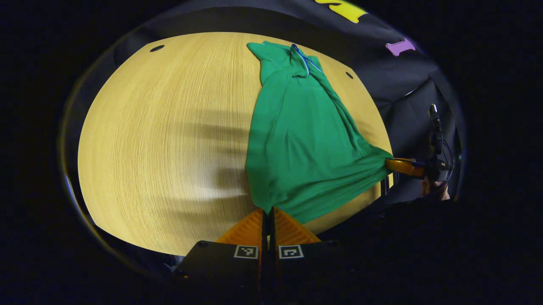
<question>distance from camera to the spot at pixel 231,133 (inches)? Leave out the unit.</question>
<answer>8.2</answer>
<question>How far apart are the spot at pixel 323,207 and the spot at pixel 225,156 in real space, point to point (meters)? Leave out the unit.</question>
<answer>0.195</answer>
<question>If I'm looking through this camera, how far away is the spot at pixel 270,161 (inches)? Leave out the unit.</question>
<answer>8.5</answer>
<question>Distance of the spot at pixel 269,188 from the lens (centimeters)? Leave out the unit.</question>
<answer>20.0</answer>
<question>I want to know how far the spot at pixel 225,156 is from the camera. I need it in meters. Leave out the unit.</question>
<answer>0.196</answer>
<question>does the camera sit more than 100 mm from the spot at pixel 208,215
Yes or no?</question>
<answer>Yes</answer>
